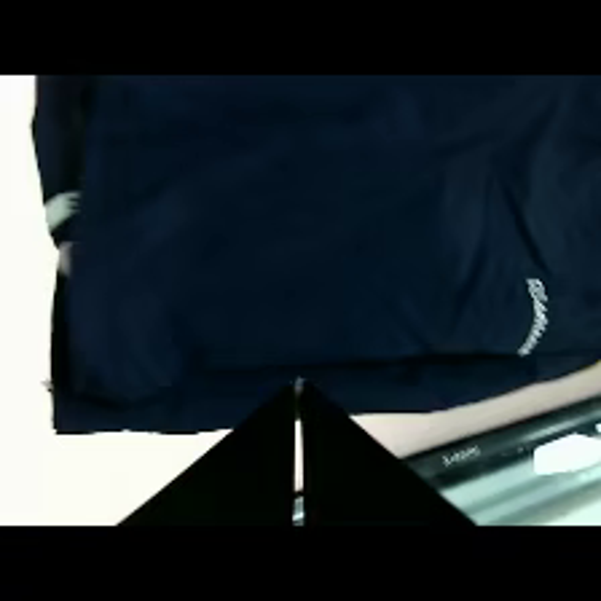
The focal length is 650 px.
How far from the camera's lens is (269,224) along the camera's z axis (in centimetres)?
31.6

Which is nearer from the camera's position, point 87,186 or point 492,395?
point 87,186

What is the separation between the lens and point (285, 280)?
1.051 ft

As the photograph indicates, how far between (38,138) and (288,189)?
117 millimetres

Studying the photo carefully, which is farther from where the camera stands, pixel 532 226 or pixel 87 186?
pixel 532 226

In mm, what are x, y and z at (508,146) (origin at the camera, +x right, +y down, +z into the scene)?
(136, -98, 383)

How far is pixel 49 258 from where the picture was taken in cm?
28.0

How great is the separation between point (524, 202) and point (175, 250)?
221mm

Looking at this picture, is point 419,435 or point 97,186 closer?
point 97,186

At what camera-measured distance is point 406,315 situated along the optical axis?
35.2 cm

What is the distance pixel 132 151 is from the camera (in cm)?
27.9

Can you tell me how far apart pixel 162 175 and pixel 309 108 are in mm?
83

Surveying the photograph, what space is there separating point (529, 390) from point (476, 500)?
83 mm

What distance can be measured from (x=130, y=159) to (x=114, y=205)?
2.1 cm

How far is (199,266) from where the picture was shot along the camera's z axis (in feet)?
0.990

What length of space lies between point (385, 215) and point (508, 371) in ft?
0.457

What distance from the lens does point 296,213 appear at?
322mm

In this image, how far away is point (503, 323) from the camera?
0.389 m

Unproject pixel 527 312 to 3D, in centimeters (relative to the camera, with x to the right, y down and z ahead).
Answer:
(15.2, 0.1, 39.8)

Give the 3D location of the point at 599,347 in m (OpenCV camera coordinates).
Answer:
(0.221, 0.025, 0.446)

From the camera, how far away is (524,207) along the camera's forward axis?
39.1cm
